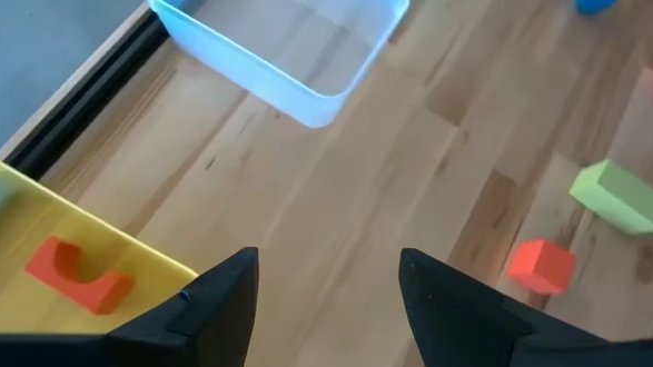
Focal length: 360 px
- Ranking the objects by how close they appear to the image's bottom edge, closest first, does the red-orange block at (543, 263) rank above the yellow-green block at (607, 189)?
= yes
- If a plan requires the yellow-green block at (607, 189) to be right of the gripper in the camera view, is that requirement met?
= yes
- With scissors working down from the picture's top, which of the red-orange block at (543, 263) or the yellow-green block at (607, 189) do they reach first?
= the yellow-green block
